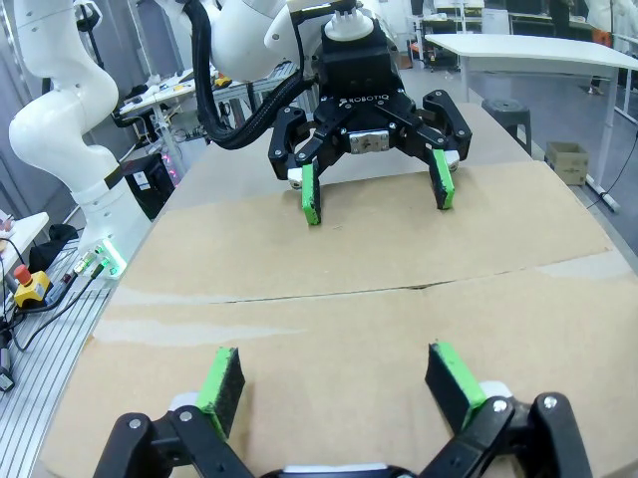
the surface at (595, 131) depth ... 210 cm
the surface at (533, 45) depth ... 120 cm
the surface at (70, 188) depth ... 55 cm
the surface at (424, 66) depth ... 367 cm
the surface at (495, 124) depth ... 58 cm
